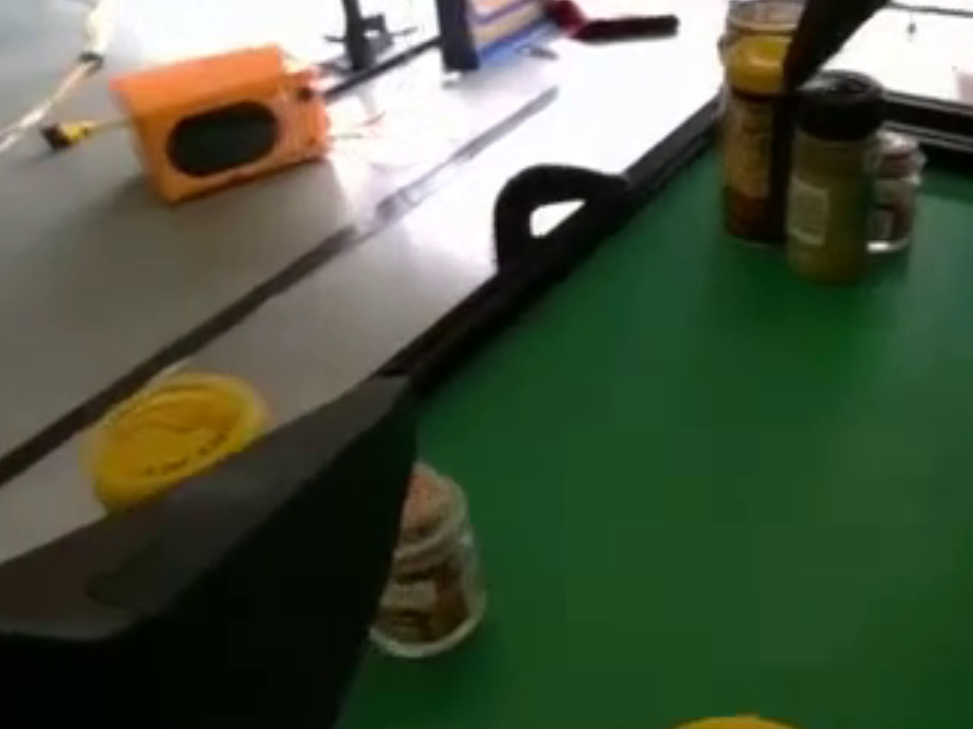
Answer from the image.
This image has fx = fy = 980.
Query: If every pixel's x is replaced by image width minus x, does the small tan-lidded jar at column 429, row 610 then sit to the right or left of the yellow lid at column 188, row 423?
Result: left
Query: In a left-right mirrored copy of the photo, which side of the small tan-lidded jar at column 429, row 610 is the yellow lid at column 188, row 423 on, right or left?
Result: right
